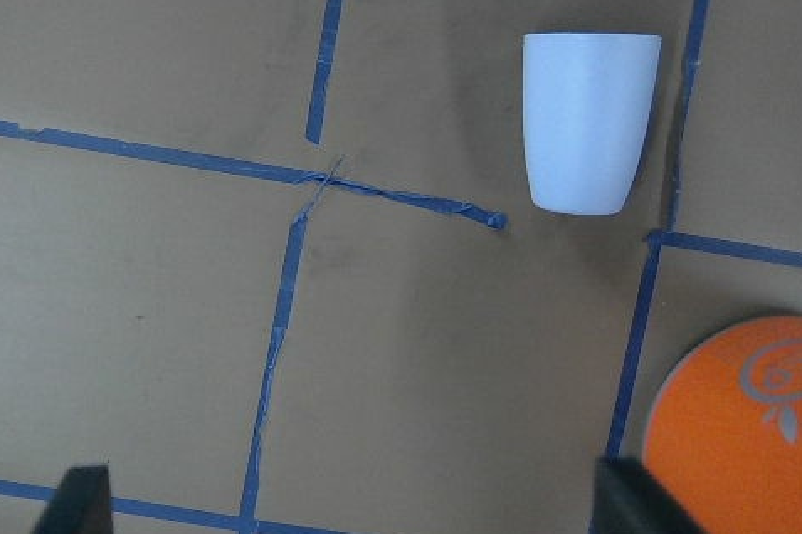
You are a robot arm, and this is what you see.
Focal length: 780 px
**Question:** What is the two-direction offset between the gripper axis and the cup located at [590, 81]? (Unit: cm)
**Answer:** To line the gripper up with the cup located at [590, 81] in its own frame, it should move 15.8 cm right and 9.4 cm up.

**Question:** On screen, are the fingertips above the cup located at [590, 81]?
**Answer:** No.

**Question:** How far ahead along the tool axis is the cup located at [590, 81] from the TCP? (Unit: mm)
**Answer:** That'd be 299 mm.

